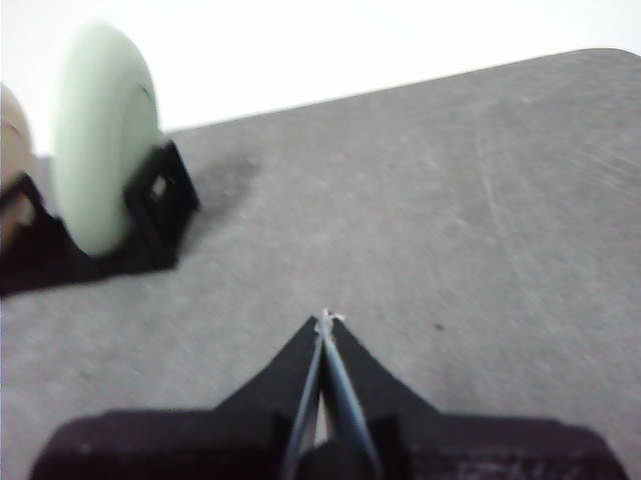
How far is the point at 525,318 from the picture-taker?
28.6 centimetres

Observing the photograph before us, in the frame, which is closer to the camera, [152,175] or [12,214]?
[152,175]

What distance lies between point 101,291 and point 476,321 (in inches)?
12.40

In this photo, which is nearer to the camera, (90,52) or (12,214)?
(90,52)

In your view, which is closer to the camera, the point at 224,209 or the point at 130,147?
the point at 130,147

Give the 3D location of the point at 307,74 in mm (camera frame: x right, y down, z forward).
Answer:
(-32, -259, 711)

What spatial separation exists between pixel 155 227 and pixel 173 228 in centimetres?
4.4

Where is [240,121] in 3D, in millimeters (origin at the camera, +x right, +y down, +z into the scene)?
(-140, -187, 721)

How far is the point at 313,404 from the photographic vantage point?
94 millimetres

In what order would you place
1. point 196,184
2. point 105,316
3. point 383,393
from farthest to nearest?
point 196,184 > point 105,316 > point 383,393

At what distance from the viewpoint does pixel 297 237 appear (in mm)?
413

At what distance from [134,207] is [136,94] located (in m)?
0.096

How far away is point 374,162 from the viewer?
51.1 cm

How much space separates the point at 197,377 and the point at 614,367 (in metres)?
0.249

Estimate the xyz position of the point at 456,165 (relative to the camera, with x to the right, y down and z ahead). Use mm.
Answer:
(131, -75, 466)

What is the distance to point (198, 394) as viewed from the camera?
287 mm

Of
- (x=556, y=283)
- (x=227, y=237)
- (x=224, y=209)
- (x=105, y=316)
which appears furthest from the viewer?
(x=224, y=209)

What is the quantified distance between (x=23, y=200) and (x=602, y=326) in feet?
1.756

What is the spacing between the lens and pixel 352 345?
10.0 centimetres

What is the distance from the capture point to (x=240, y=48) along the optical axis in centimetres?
68.8

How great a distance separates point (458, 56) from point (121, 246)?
56.5 cm

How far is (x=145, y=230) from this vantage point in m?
0.386

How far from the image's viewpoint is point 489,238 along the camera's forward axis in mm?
359
